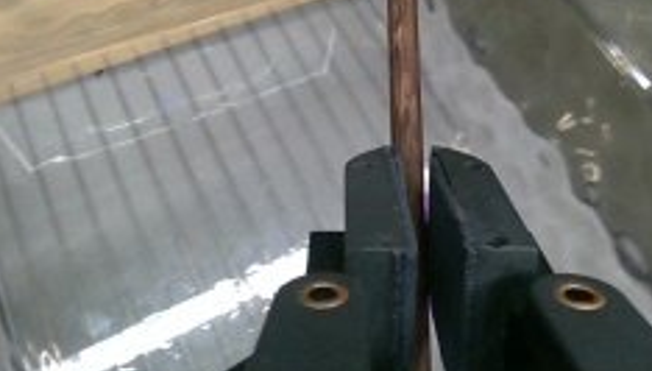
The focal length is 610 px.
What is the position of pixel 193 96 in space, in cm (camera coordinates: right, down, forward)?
(-4.4, -3.0, 20.6)

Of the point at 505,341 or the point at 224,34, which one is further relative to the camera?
the point at 224,34

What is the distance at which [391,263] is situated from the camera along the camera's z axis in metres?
0.079

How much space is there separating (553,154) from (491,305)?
10.3cm

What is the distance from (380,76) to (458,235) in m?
0.142

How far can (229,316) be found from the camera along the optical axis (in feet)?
0.580

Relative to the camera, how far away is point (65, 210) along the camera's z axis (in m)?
0.186

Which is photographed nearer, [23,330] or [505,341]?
[505,341]

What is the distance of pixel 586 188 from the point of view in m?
0.161

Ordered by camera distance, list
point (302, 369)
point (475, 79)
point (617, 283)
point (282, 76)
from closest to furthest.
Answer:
point (302, 369)
point (617, 283)
point (475, 79)
point (282, 76)

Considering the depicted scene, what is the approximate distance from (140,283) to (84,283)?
15 millimetres

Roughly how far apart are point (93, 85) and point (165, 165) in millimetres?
39

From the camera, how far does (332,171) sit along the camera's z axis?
199mm

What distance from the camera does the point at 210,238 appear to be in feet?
0.610

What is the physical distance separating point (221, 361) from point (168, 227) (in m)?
0.043

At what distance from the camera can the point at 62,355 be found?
0.169m

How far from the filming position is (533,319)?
69 mm

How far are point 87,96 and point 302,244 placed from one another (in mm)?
87

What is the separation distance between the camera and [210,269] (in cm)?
18.2

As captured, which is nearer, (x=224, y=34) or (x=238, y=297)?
(x=238, y=297)

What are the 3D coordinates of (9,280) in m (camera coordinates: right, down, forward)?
(-0.088, 0.026, 0.176)

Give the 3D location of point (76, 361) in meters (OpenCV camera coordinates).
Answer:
(-0.067, 0.047, 0.168)

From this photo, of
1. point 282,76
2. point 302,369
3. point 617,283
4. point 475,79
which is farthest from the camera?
point 282,76
